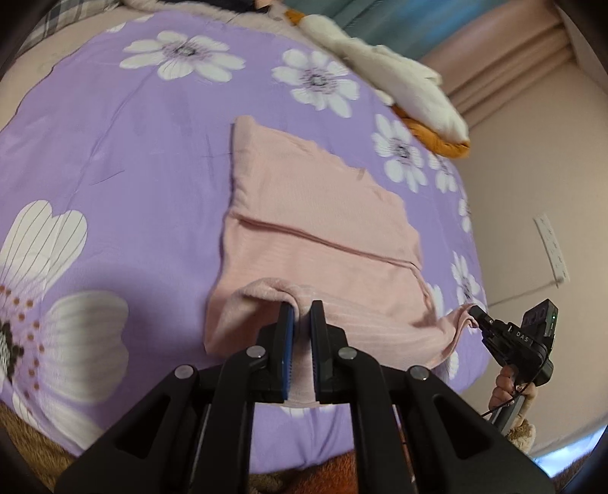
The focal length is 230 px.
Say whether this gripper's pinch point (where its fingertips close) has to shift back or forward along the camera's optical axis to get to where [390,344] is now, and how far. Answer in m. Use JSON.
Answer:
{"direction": "forward", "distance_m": 0.027}

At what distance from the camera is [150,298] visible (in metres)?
0.14

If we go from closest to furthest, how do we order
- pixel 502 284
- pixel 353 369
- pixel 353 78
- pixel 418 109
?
pixel 353 369 → pixel 353 78 → pixel 418 109 → pixel 502 284

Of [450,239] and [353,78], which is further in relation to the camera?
[450,239]

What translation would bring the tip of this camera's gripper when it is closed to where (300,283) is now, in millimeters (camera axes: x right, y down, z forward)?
(-4, -1, 91)

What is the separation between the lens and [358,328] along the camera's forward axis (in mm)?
143

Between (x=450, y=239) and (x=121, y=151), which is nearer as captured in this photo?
(x=121, y=151)

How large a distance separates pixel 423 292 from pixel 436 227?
26.9 centimetres

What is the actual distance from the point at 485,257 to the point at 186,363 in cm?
147.5

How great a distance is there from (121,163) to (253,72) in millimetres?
352

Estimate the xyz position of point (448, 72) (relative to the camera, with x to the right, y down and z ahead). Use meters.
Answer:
(0.907, -1.110, 0.942)

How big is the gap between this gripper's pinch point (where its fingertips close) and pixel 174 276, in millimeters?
104

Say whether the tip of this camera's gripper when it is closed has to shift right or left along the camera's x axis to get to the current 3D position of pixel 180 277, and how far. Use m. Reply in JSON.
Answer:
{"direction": "left", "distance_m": 0.095}

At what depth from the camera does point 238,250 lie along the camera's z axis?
0.647ft

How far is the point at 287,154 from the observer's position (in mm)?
297

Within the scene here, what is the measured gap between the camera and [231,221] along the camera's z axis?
202 mm

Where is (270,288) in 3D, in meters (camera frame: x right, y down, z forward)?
(-0.018, 0.021, 0.120)

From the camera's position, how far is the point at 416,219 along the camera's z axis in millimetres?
492

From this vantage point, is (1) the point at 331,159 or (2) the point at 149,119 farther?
(1) the point at 331,159

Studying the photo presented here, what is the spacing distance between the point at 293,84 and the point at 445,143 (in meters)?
0.58

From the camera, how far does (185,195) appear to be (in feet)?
0.62

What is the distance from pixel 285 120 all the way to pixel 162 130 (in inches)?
8.25

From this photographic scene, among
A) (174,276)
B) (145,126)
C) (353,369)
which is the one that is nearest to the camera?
(353,369)

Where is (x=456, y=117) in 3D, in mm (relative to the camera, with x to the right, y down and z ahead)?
(543, -467, 608)

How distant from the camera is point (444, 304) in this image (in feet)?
1.40

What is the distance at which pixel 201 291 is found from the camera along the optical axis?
0.547 feet

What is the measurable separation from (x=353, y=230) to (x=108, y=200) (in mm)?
277
